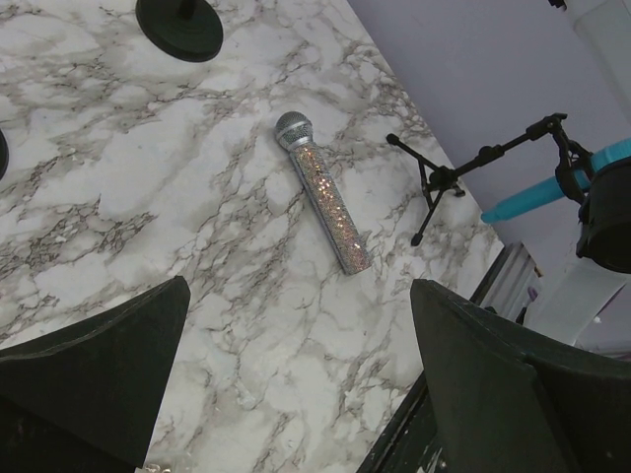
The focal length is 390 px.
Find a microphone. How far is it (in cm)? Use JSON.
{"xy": [294, 128], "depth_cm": 50.2}
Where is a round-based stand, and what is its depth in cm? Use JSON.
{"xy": [184, 29], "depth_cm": 48.9}
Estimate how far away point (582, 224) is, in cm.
38.6
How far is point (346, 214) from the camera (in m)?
0.518
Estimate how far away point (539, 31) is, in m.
0.611
